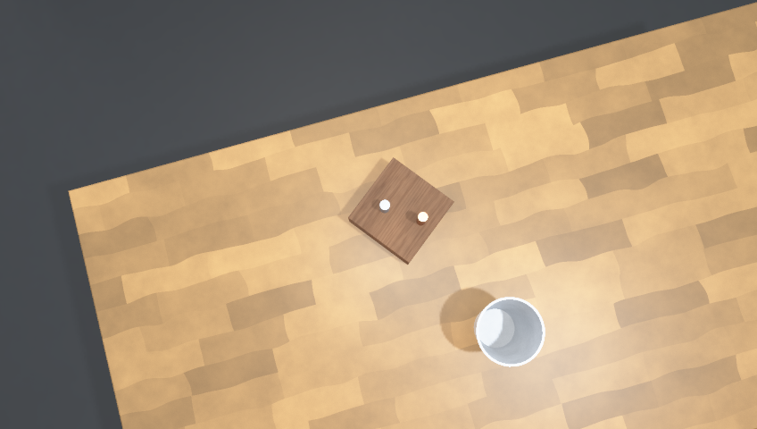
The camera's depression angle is 83°.
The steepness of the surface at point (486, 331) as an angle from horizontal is 0°.
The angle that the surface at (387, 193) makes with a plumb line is 90°.
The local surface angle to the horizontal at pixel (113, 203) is 0°.
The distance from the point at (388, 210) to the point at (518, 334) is 10 inches.
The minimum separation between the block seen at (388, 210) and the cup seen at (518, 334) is 4 inches.
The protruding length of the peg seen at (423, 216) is 2 inches.
